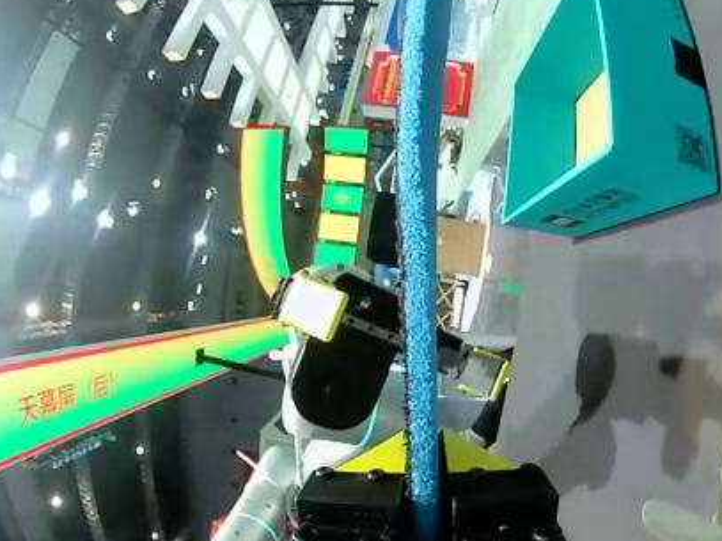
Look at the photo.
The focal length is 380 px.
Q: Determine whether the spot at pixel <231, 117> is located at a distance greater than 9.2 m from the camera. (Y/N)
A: N
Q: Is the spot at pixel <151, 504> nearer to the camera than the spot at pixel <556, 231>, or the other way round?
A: the spot at pixel <556, 231>
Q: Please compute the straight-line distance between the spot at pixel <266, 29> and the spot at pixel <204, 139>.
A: 2.80 m
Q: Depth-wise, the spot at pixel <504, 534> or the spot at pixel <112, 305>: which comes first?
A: the spot at pixel <504, 534>
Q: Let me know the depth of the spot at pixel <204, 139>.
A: 6.53 m
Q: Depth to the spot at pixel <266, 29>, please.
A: 6.77 m
